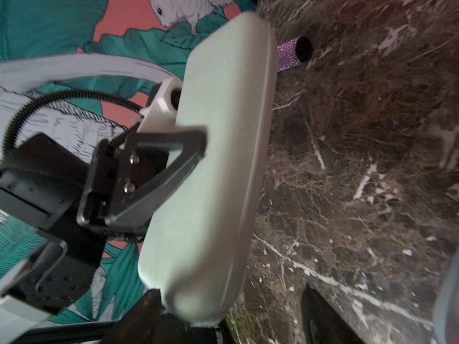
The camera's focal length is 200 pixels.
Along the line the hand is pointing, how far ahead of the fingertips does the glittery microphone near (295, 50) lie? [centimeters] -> 28.9 centimeters from the fingertips.
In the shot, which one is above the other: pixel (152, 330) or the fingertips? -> In the shot, the fingertips are above pixel (152, 330).
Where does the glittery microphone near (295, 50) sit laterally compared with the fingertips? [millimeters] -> 93 millimeters right, approximately.
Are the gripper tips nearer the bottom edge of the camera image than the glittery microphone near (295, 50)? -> Yes.
